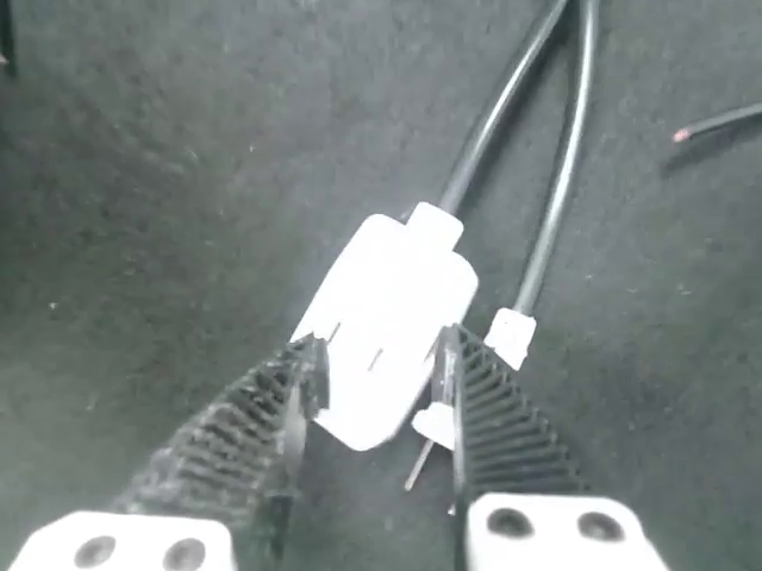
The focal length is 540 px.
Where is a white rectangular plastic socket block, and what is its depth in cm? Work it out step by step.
Pixel: (398, 284)
Edge pixels: (322, 425), (442, 211)
Apparent size = √((442 - 322)² + (425 - 211)²) = 245 px
Actual size ≈ 5.7 cm
Distance = focal length × actual size / apparent size = 540 × 5.7 / 245 = 12.6 cm
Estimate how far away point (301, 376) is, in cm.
11.0
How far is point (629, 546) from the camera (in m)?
0.071
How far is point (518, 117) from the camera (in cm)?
13.9
